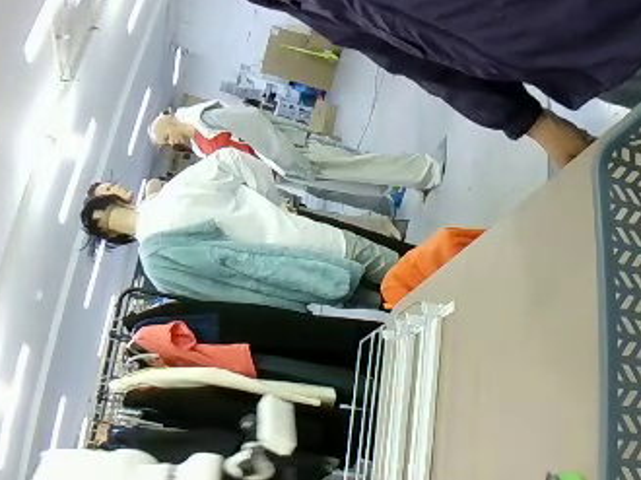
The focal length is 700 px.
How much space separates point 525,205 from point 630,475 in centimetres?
54.6

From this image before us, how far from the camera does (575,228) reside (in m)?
0.770

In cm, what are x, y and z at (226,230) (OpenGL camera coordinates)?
(-25.1, 2.6, -185.9)

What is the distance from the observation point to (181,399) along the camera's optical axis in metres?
1.570

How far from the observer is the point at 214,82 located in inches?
213.29

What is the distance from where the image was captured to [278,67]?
5.242 metres

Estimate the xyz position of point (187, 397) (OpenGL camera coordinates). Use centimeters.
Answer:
(-30.8, -35.8, -157.0)

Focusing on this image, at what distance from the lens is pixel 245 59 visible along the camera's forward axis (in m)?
5.295

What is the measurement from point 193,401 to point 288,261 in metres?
0.481

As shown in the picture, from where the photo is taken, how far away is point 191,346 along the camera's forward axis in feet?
5.590

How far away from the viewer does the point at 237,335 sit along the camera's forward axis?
1.778 meters

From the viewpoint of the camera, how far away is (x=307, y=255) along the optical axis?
6.200ft

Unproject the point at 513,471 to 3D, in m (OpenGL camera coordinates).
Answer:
(0.225, -0.273, -0.776)

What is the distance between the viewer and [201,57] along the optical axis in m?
5.345

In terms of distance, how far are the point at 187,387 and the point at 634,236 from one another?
4.057ft

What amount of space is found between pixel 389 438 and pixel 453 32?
763mm

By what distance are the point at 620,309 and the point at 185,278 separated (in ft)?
4.908
